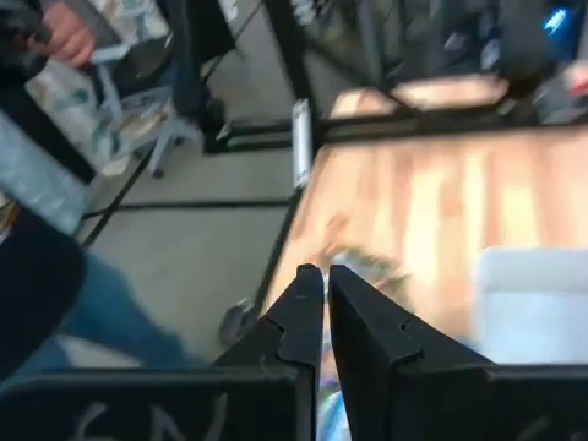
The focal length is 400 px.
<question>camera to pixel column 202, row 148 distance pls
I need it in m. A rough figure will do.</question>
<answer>2.49</answer>
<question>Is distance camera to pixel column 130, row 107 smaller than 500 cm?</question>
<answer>yep</answer>
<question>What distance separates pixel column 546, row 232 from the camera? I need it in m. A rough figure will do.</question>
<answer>0.53</answer>
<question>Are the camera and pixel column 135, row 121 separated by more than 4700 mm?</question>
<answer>nope</answer>
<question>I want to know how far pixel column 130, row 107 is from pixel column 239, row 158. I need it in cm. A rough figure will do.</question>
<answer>67</answer>
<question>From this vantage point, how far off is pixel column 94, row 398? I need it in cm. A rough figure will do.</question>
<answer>4</answer>
